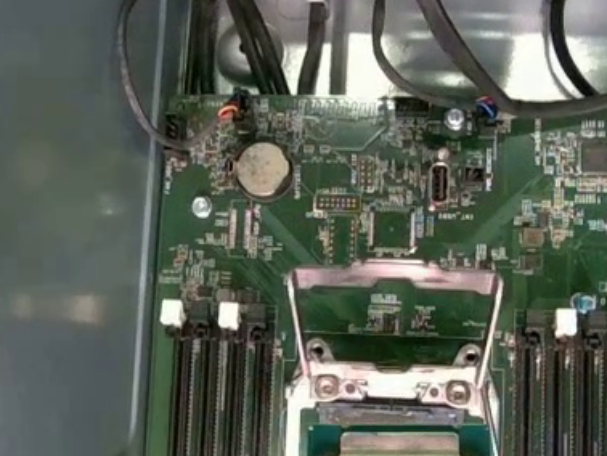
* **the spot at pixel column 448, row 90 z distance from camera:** 9.9 inches
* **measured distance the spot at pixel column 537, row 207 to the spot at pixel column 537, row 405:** 2.8 inches
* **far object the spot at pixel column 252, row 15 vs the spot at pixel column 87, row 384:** the spot at pixel column 252, row 15
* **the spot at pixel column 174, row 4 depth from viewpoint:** 10.1 inches
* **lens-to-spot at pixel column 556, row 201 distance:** 8.9 inches
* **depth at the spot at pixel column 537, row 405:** 8.5 inches
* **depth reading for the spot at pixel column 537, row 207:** 8.9 inches
